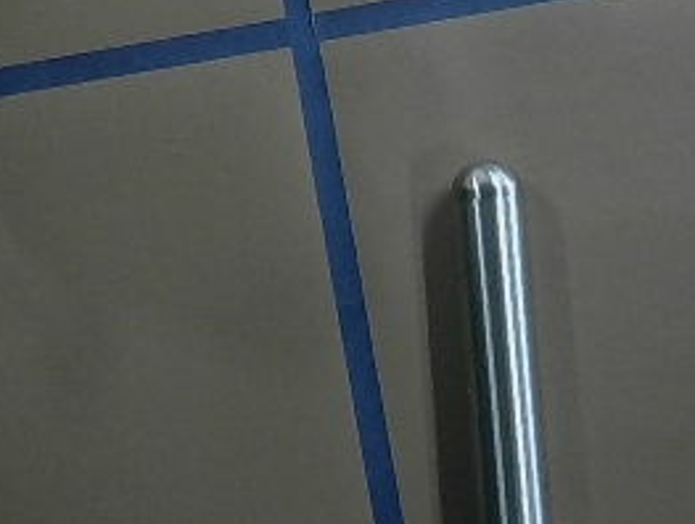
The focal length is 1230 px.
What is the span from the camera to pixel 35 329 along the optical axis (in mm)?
428

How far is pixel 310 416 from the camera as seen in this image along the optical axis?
425 mm

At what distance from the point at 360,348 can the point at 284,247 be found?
0.04 meters

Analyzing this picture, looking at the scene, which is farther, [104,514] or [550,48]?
[104,514]

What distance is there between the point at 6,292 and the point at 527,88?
18.8cm

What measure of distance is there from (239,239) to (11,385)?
0.298ft

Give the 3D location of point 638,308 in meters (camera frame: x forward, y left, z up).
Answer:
(0.412, -0.098, -0.016)

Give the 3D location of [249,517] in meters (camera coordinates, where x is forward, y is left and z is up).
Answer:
(0.430, 0.032, -0.086)

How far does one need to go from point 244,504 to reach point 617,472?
12.6cm

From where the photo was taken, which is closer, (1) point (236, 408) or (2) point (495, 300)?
(2) point (495, 300)

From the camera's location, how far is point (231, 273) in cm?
42.1

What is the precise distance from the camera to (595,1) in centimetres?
40.1

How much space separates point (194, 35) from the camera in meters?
0.41

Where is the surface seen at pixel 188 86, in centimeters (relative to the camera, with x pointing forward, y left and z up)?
(41.5, 5.3, 5.9)

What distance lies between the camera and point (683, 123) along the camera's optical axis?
40.4 cm

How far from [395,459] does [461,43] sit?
14.2 centimetres

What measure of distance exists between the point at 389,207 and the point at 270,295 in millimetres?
50

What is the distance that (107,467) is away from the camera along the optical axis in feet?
1.42

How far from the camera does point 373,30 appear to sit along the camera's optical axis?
16.11 inches

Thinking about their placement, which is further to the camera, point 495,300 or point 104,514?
point 104,514

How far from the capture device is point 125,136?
0.42 m
